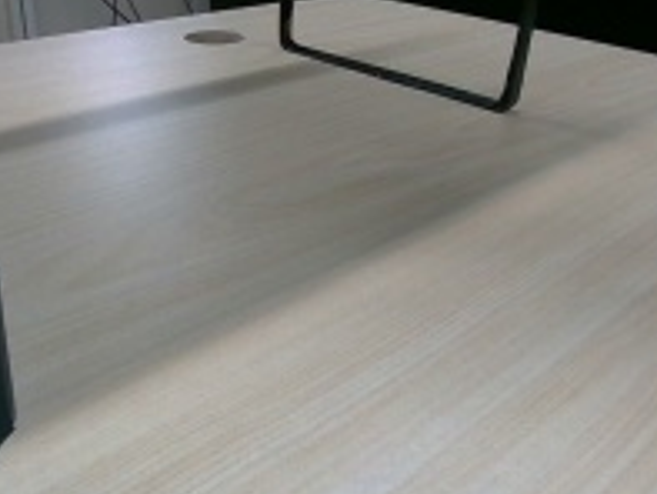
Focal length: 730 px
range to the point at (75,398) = 0.204 meters
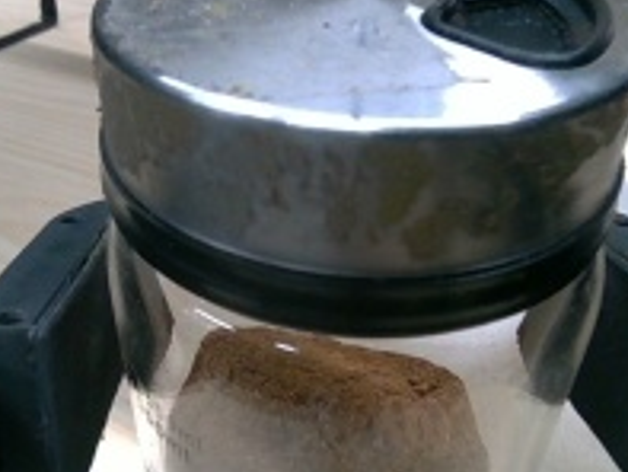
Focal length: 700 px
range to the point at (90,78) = 0.413 meters
